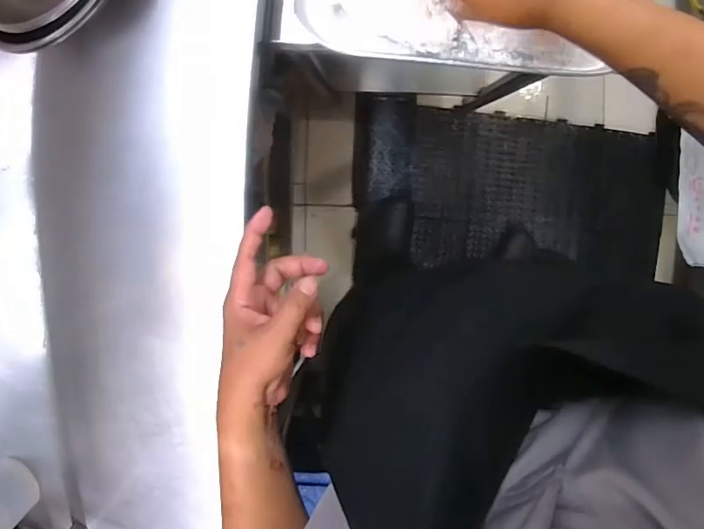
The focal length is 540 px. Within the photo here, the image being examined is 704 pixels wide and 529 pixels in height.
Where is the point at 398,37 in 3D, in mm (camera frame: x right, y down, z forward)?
(41, -217, 481)

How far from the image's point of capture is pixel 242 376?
0.411 m

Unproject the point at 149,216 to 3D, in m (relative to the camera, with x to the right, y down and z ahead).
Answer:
(-0.222, -0.045, 0.552)

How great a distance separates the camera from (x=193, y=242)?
0.553 m

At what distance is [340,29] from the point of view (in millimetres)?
498

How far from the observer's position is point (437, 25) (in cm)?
45.8

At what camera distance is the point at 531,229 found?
134.5 cm

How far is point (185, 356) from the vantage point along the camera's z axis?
577mm

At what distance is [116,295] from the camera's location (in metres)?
0.567

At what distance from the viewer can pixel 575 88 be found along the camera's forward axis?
1338mm

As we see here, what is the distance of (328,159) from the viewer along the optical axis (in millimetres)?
1371

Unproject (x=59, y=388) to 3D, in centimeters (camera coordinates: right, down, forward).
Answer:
(-36.9, 16.6, 59.0)
